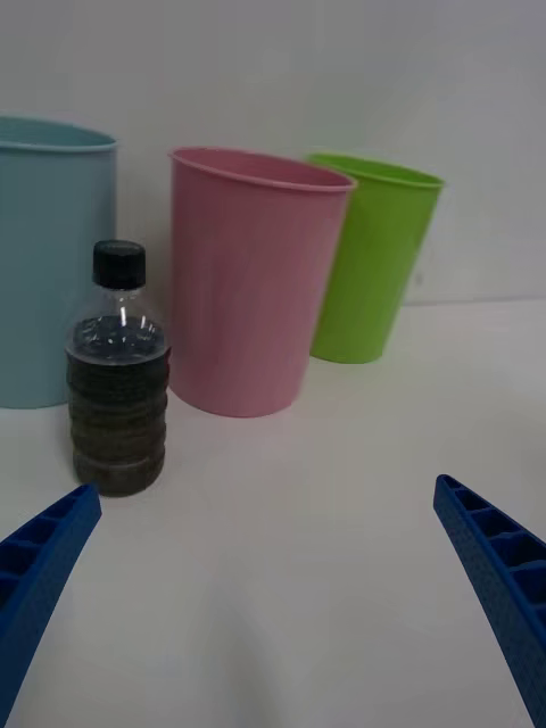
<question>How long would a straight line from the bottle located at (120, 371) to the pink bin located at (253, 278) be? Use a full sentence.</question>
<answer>The straight-line distance between the bottle located at (120, 371) and the pink bin located at (253, 278) is 13.6 centimetres.</answer>
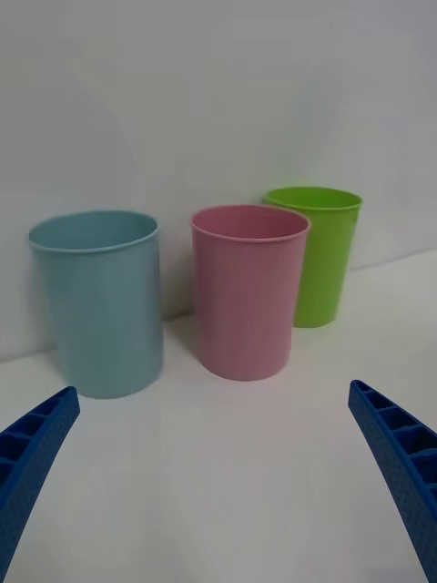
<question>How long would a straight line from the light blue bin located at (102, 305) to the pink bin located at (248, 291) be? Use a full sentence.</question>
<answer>The straight-line distance between the light blue bin located at (102, 305) and the pink bin located at (248, 291) is 18.0 centimetres.</answer>
